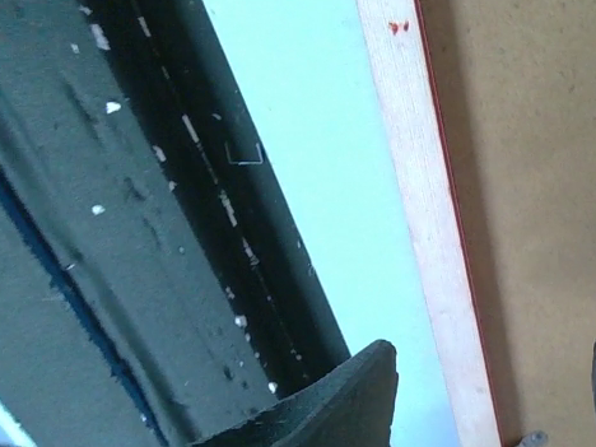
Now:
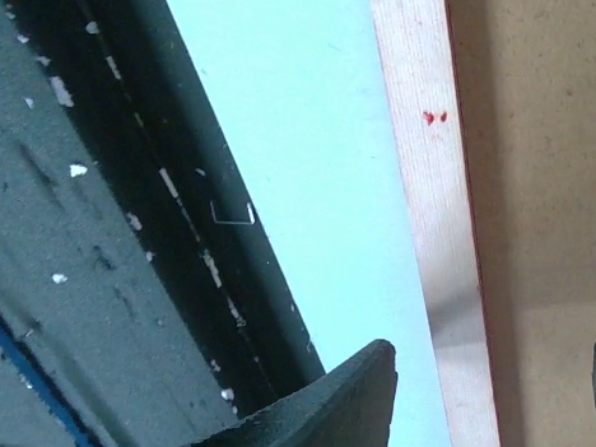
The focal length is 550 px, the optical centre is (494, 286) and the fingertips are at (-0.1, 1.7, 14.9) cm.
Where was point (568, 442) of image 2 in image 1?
[551, 358]
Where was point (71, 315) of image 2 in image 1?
[108, 245]
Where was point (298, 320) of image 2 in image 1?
[304, 256]
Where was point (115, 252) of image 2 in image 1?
[143, 183]
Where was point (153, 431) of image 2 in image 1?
[177, 359]
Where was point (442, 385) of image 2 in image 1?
[425, 290]
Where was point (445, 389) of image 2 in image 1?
[427, 294]
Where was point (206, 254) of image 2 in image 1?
[223, 194]
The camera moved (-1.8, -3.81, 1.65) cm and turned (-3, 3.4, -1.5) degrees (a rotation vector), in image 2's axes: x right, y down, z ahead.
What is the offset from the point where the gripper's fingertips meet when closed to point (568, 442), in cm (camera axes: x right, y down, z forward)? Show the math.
Same point in image 1: (551, 358)
Lens distortion: small
Corrected for the turn = (551, 358) rotated by (3, -3.4, 1.5) degrees = (516, 330)
Parallax in y = 330 − 442 = -112 px
Pixels from centre = 330 − 286 = 44 px
Depth = (focal length × move down − pixels from centre × move ahead) ÷ parallax = (550 × (-3.81) − 44 × 1.65) ÷ (-112) = (-2095.5 − 72.6) ÷ (-112) = -2168.1 ÷ (-112) = 19.4 cm
Right of the camera = (x − centre x) × depth ÷ focal length = (568 − 494) × 19.4 ÷ 550 = 2.6 cm
Down from the camera = (y − centre y) × depth ÷ focal length = (442 − 286) × 19.4 ÷ 550 = 5.5 cm
Offset = (right, down, depth) − fingertips = (2.6, 5.5, 19.4) − (-0.1, 1.7, 14.9) = (2.7, 3.8, 4.5) cm
Would the fingertips close on that exact spot? no
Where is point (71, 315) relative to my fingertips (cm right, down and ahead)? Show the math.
Same point in image 1: (108, 245)
Lens distortion: small
Corrected for the turn = (108, 245) rotated by (3, -3.4, 1.5) degrees = (56, 202)
Parallax in y = 202 − 315 = -113 px
Pixels from centre = 202 − 286 = -84 px
Depth = (focal length × move down − pixels from centre × move ahead) ÷ parallax = (550 × (-3.81) − (-84) × 1.65) ÷ (-113) = (-2095.5 − (-138.6)) ÷ (-113) = -1956.9 ÷ (-113) = 17.3 cm
Right of the camera ≈ -13.5 cm
Down from the camera ≈ 0.9 cm
Offset = (right, down, depth) − fingertips = (-13.5, 0.9, 17.3) − (-0.1, 1.7, 14.9) = (-13.4, -0.8, 2.4) cm
Would the fingertips close on that exact spot? no
